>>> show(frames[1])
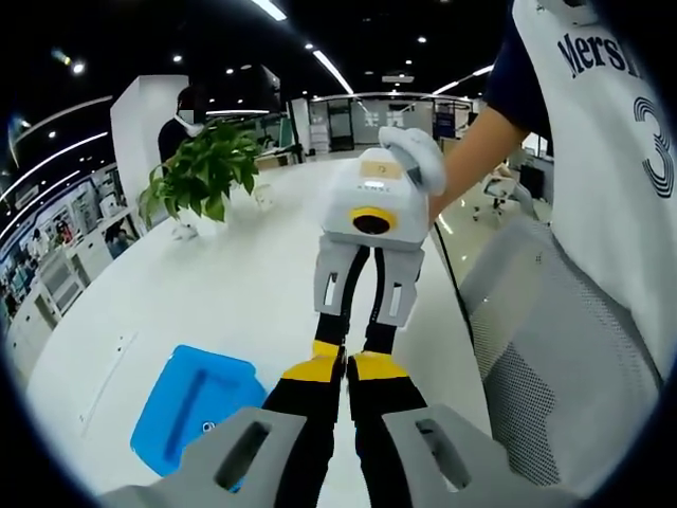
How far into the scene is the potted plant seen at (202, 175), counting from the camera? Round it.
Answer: Depth: 0.42 metres.
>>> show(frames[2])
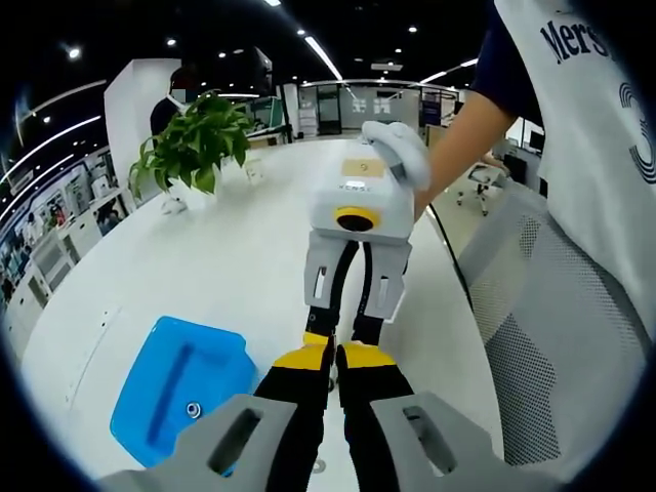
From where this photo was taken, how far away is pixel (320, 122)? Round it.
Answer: About 5.73 metres from the camera.
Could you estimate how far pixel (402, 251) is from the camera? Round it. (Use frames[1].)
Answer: About 0.18 metres.
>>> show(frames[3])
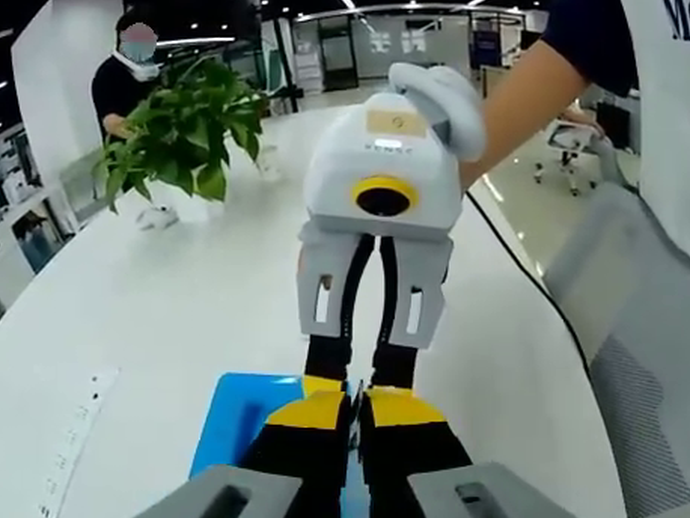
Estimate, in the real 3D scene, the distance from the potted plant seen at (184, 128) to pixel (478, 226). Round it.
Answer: Looks like 0.53 metres.
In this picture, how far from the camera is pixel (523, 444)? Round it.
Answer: Around 0.22 metres.
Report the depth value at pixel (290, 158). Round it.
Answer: It's roughly 0.93 metres from the lens.
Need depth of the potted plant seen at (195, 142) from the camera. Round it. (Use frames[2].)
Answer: 0.38 metres or so.
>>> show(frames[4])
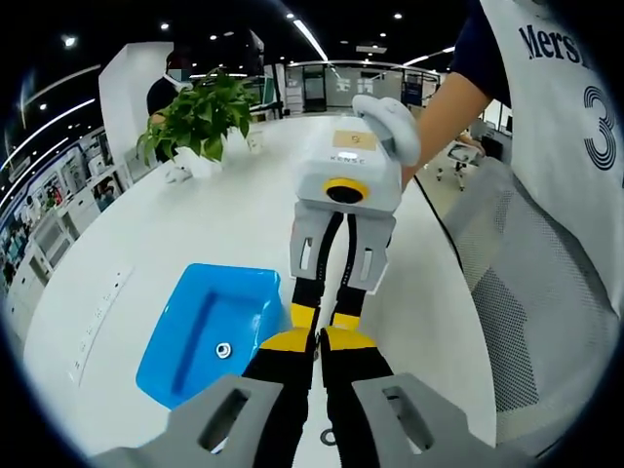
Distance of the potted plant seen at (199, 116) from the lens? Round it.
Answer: Estimated at 0.39 metres.
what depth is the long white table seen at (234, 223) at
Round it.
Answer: Somewhere near 0.37 metres.
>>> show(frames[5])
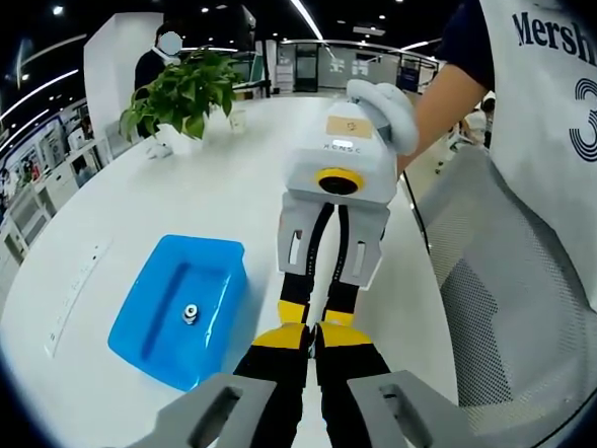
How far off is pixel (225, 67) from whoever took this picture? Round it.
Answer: It's about 0.49 metres away.
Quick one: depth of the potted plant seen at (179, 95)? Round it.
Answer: Depth: 0.43 metres.
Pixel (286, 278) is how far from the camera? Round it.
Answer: It's roughly 0.16 metres from the lens.
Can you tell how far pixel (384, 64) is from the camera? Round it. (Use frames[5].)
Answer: Its depth is about 4.51 metres.
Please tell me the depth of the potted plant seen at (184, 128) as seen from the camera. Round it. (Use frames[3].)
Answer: Somewhere near 0.47 metres.
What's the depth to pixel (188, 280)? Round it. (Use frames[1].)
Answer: Estimated at 0.42 metres.
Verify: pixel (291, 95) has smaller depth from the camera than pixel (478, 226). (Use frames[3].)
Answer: no
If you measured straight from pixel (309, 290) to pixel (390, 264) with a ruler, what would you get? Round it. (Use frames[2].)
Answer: Just about 0.07 metres.
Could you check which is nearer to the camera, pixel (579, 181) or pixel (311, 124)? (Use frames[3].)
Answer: Pixel (311, 124) is nearer.
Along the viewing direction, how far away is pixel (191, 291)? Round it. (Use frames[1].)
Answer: 0.38 metres.
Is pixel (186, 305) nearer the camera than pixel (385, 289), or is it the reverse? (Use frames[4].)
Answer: Pixel (186, 305) is closer.
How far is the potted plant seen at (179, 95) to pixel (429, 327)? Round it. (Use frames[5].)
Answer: Roughly 0.70 metres in a straight line.
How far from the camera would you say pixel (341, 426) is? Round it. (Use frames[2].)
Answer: The depth is 0.14 metres.
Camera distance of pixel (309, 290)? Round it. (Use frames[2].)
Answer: The camera is 0.18 metres from pixel (309, 290).
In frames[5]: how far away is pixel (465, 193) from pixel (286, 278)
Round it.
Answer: About 0.31 metres.
